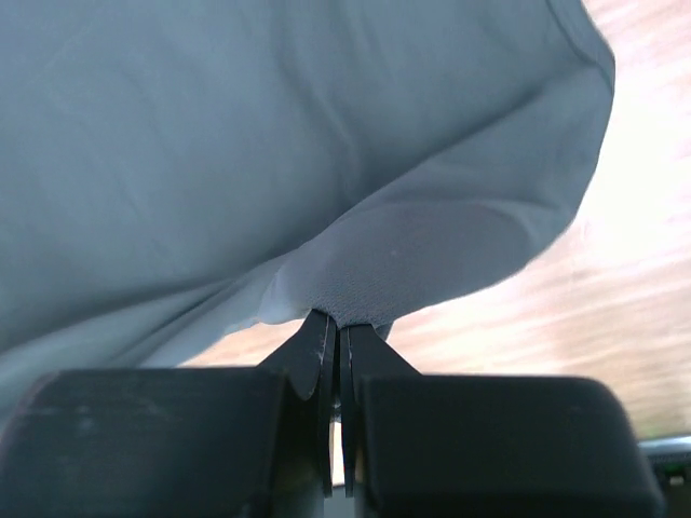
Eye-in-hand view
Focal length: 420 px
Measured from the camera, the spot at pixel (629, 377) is 26.9 cm away.
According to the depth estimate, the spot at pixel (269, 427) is 3.5 cm from the camera.
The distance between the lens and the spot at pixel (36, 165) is 32.7 cm.
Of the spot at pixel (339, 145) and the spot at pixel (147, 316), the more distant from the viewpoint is the spot at pixel (147, 316).
